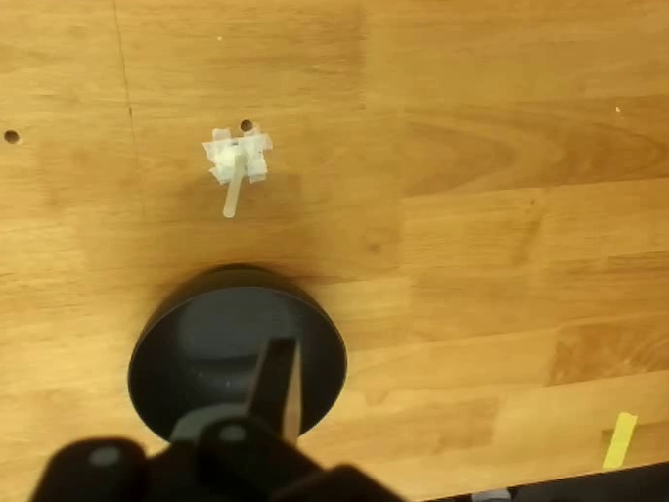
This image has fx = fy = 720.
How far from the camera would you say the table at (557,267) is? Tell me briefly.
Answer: Seen from the camera, the table at (557,267) lies at a depth of 65.2cm.
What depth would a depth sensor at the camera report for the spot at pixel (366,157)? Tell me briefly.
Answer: Relative to the camera, the spot at pixel (366,157) sits at a depth of 56.0cm.
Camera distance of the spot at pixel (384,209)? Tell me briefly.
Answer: From where the picture was taken, the spot at pixel (384,209) is about 58.8cm away.
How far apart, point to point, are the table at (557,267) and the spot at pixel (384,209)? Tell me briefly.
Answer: distance from the table at (557,267) to the spot at pixel (384,209) is roughly 18.2cm
